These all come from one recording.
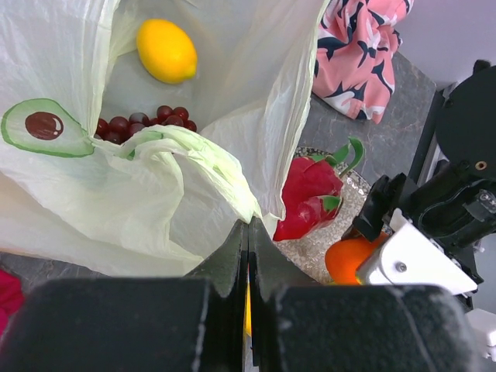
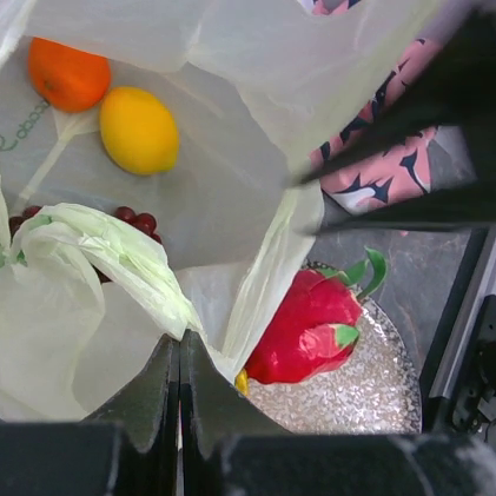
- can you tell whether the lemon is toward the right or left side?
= left
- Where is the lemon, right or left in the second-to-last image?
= left
